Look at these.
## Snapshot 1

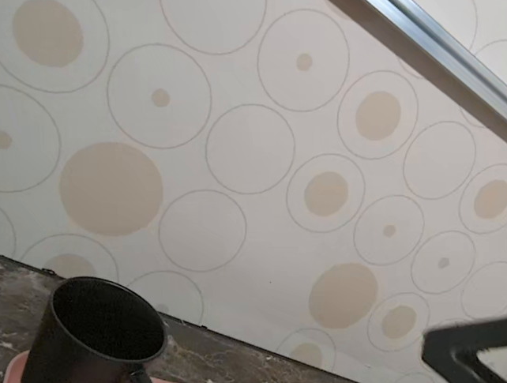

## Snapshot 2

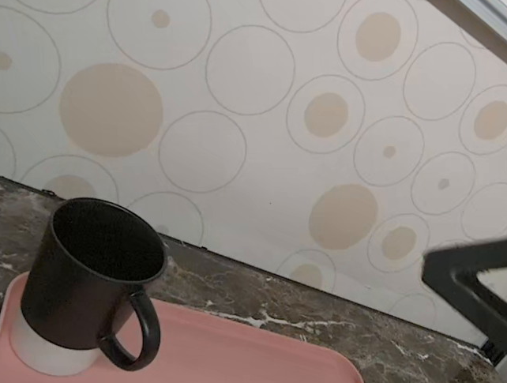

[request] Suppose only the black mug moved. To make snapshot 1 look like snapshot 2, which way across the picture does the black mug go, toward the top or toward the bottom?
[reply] Toward the top
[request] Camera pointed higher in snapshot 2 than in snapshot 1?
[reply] No
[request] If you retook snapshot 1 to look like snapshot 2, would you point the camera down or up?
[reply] Down
